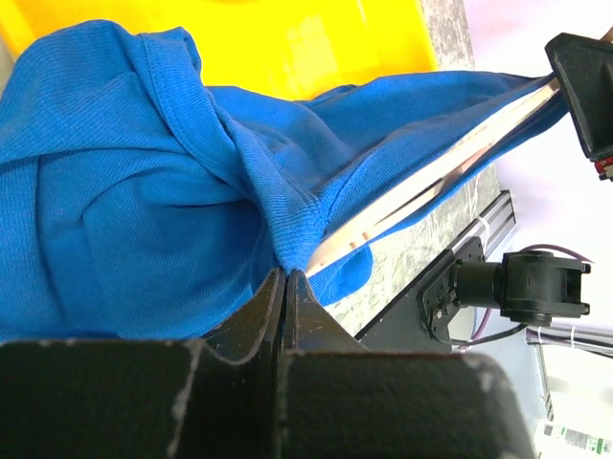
If I'm looking through this camera, how far away is pixel (401,312)?
A: 17.7 inches
B: 38.1 inches
=> A
If I'm looking through this camera, how far away is pixel (466,117)?
A: 8.9 inches
B: 6.0 inches
=> A
If I'm looking through this camera, how far away is pixel (220,274)?
A: 15.8 inches
B: 7.9 inches
=> B
If I'm looking through this camera, how far away is pixel (497,263)?
A: 19.4 inches
B: 10.5 inches
=> A
If I'm looking through this camera, how far away is pixel (283,57)?
A: 26.9 inches
B: 13.1 inches
=> B
If I'm looking through this camera, how far away is pixel (393,128)?
A: 2.8 inches
B: 10.4 inches
C: 19.8 inches
D: 5.4 inches
=> B
For this image, determine the depth of pixel (562,108).
A: 5.2 inches
B: 9.8 inches
=> B
